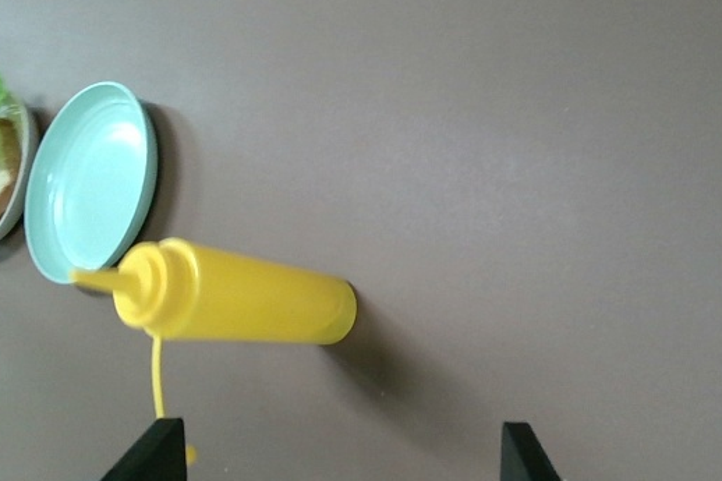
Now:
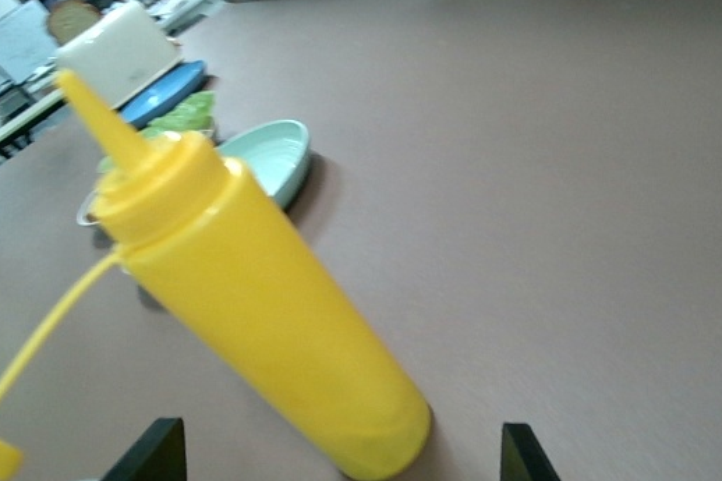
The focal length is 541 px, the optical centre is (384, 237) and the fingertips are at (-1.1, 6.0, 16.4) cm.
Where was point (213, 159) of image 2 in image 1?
[178, 260]
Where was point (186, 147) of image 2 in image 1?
[163, 264]
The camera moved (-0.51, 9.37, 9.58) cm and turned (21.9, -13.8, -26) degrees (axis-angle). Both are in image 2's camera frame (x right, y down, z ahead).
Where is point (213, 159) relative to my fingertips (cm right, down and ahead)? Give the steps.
In image 1: (178, 260)
Lens distortion: small
Corrected for the turn = (178, 260) rotated by (-21.9, 13.8, 26) degrees = (270, 399)
Disparity in y = 399 - 159 = 240 px
Pixels from centre = 399 - 237 = 162 px
Depth = (focal length · move down - pixels from centre · move ahead) / disparity = (541 · 9.37 - 162 · 9.58) / 240 = (5069.17 - 1551.96) / 240 = 3517.21 / 240 = 14.7 cm
Right of the camera = (x - centre x) · depth / focal length = (213 - 384) · 14.7 / 541 = -4.6 cm
Down from the camera = (y - centre y) · depth / focal length = (159 - 237) · 14.7 / 541 = -2.1 cm
From the fingertips = (right, down, depth) - fingertips = (-4.6, -2.1, 14.7) - (-1.1, 6.0, 16.4) = (-3.5, -8.1, -1.7) cm
Is that point where the fingertips would close? no
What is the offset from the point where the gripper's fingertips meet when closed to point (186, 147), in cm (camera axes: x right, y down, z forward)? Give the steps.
In image 1: (163, 264)
Lens distortion: small
Corrected for the turn = (163, 264) rotated by (-21.9, 13.8, 26) degrees = (256, 395)
Disparity in y = 395 - 147 = 248 px
Pixels from centre = 395 - 237 = 158 px
Depth = (focal length · move down - pixels from centre · move ahead) / disparity = (541 · 9.37 - 158 · 9.58) / 248 = (5069.17 - 1513.64) / 248 = 3555.53 / 248 = 14.3 cm
Right of the camera = (x - centre x) · depth / focal length = (186 - 384) · 14.3 / 541 = -5.2 cm
Down from the camera = (y - centre y) · depth / focal length = (147 - 237) · 14.3 / 541 = -2.4 cm
From the fingertips = (right, down, depth) - fingertips = (-5.2, -2.4, 14.3) - (-1.1, 6.0, 16.4) = (-4.1, -8.4, -2.1) cm
Is that point where the fingertips would close? no
